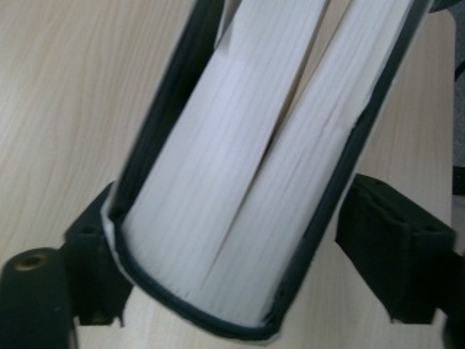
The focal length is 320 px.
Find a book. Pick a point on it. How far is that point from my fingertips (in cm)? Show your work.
Where the fingertips would meet: at (240, 195), depth ≈ 11.4 cm
Book: at (212, 234), depth ≈ 8.7 cm
Forward = object depth - fingertip depth = 8.7 - 11.4 = -2.7 cm
Right of the fingertips ≈ -1.0 cm
Down from the fingertips ≈ 0.9 cm
Distance = sqrt(forward^2 + right^2 + down^2) = sqrt((-2.7)^2 + (-1.0)^2 + 0.9^2) = 3.0 cm
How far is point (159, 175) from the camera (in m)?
0.078
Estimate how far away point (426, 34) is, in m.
0.329
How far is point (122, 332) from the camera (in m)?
0.250
